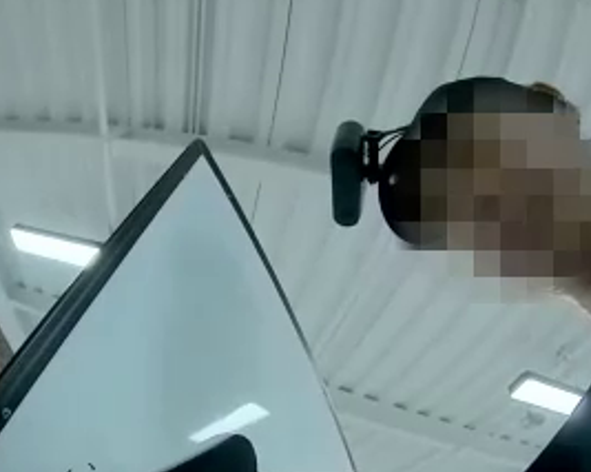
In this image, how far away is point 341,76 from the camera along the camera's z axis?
1.589 meters

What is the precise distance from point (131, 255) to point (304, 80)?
4.974ft

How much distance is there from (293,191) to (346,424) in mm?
2106

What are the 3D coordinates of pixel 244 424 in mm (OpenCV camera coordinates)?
(-51, 242, 394)

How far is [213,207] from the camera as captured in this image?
481mm

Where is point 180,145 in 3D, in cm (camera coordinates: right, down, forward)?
(-52.8, -46.3, 159.5)

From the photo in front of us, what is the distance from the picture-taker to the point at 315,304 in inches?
91.10

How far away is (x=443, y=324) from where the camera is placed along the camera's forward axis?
2.298 metres

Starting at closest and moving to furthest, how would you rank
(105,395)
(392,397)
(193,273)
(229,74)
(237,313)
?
(105,395) < (193,273) < (237,313) < (229,74) < (392,397)

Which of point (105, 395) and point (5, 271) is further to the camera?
point (5, 271)

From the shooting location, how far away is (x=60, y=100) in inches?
62.71

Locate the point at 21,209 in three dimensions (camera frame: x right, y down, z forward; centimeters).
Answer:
(-195.9, -30.6, 193.0)

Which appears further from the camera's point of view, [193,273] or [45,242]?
[45,242]

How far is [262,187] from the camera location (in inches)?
74.50

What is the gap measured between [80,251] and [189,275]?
1701mm

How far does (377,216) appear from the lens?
1.943m

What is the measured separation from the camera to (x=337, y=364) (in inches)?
103.42

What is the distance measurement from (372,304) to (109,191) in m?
1.757

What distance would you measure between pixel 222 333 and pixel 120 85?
169.6cm

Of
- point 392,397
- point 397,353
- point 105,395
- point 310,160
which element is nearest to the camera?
point 105,395

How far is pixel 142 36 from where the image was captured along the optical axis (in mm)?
1457

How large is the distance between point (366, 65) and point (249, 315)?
1.437 meters

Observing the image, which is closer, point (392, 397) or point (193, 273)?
point (193, 273)
